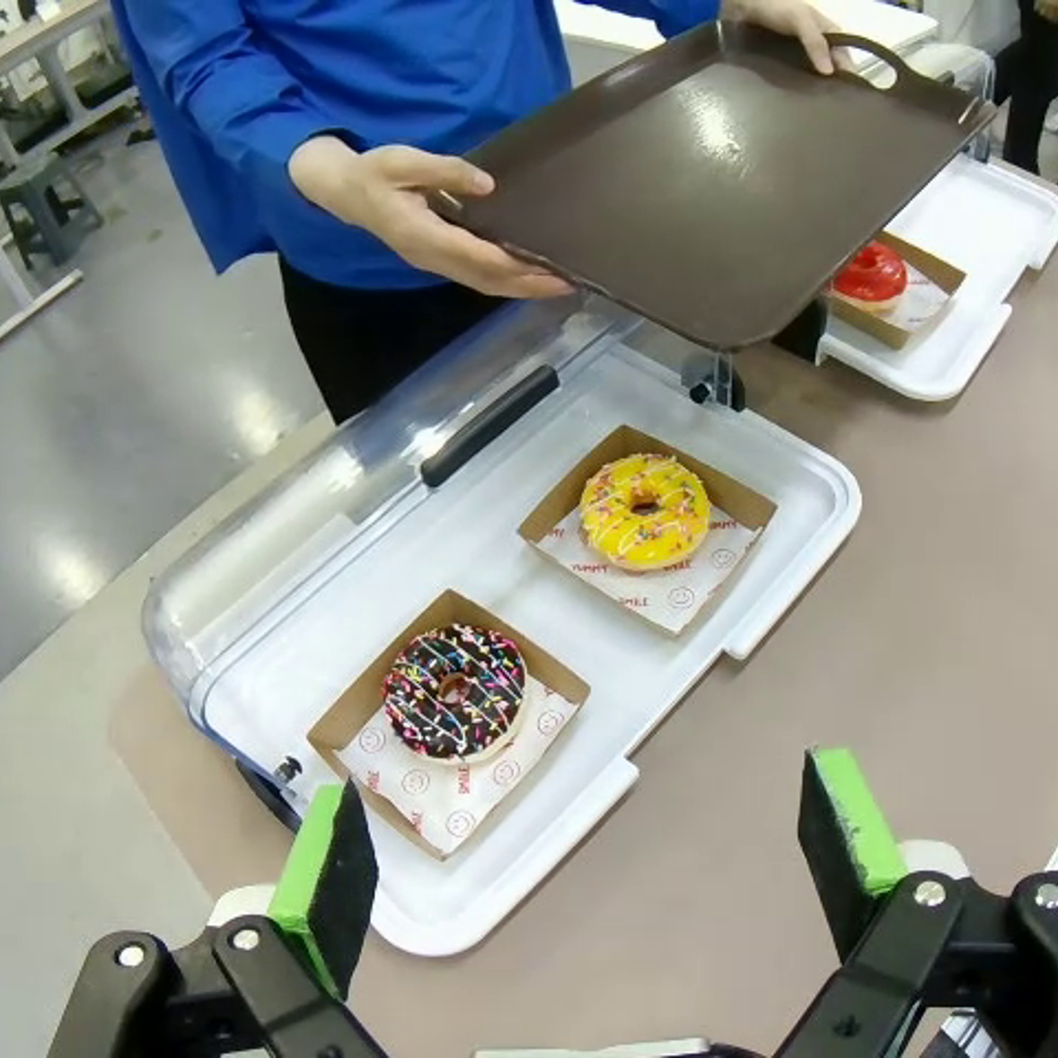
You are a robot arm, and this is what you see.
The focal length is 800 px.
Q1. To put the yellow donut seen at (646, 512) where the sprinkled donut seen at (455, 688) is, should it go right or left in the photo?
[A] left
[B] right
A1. [A]

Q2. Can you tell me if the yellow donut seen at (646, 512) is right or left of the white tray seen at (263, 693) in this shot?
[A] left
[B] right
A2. [B]

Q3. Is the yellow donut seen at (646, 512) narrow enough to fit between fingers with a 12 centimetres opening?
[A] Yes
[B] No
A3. [A]

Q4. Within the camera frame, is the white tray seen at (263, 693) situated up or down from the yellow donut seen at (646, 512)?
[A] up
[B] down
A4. [B]

